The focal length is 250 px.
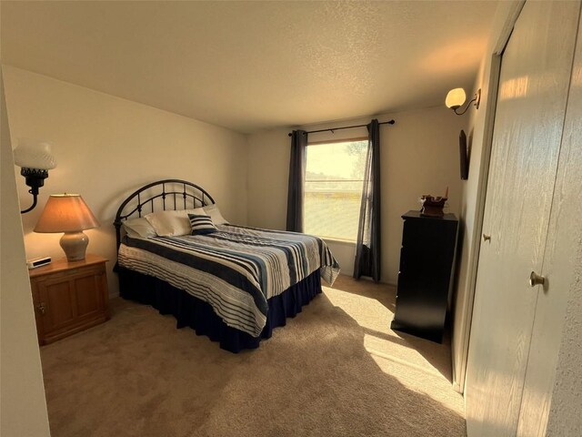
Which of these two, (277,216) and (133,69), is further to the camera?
(277,216)

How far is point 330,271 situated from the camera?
3084 millimetres

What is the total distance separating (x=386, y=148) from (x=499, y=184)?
2.44m

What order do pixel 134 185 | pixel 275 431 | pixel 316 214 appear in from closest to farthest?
1. pixel 275 431
2. pixel 134 185
3. pixel 316 214

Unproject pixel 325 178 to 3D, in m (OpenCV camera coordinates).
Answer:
(0.54, -0.63, 3.89)

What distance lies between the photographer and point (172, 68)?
217 cm

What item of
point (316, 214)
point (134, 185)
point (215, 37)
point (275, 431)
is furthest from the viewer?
point (316, 214)

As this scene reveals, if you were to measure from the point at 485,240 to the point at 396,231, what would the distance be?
2.14 m

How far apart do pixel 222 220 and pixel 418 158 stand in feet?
9.53

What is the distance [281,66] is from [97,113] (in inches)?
84.0

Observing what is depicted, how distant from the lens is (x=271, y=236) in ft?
9.91

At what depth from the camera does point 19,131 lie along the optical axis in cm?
222

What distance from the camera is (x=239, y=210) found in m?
4.68

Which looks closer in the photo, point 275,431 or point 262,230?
point 275,431

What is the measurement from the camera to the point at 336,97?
110 inches

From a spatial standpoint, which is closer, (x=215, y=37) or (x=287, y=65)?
(x=215, y=37)

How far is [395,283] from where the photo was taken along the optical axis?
11.2 feet

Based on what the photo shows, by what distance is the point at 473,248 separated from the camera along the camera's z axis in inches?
58.4

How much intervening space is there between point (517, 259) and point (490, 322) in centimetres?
41

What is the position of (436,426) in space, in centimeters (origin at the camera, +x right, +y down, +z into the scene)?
(81, 116, 137)

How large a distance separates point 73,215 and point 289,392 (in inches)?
92.4

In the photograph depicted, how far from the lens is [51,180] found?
241cm

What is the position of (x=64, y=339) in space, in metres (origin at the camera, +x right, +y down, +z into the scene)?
(-1.93, 1.03, 2.09)
